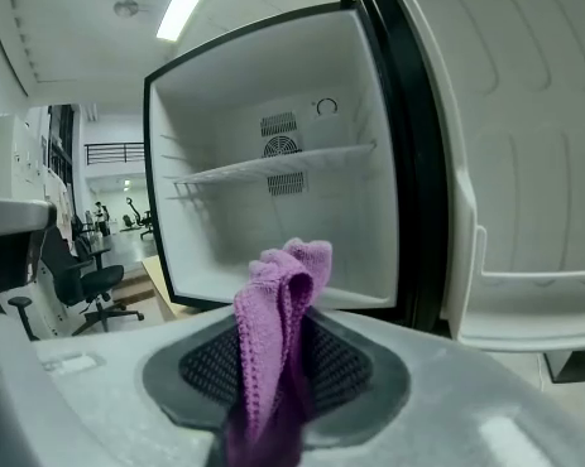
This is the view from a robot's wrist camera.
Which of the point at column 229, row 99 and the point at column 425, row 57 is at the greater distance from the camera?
The point at column 229, row 99
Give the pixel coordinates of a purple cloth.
column 273, row 297
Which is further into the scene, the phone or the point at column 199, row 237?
There isn't a phone in this view.
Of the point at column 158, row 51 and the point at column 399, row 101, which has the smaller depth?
The point at column 399, row 101
